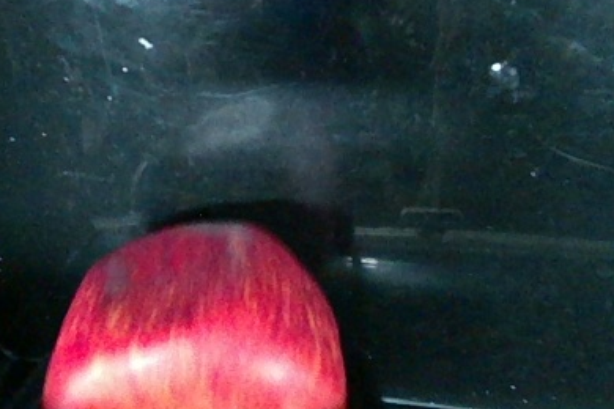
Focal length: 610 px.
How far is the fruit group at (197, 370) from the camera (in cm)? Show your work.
Physical span ≈ 6.2 cm
Endpoints: (48, 370), (343, 370)
Span in the image = 343 - 48 = 295 px
Distance = focal length * physical span / span in the image = 610 * 6.2 / 295 = 12.8 cm
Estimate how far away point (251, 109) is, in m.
0.164
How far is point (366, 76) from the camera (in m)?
0.157
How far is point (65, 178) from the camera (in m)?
0.180
